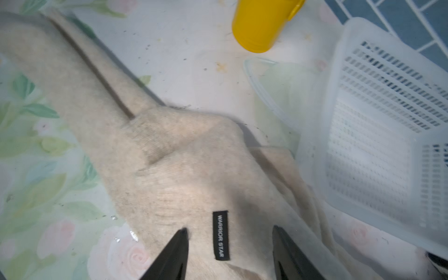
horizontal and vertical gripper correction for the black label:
Left by 0 inches, then down by 2 inches.
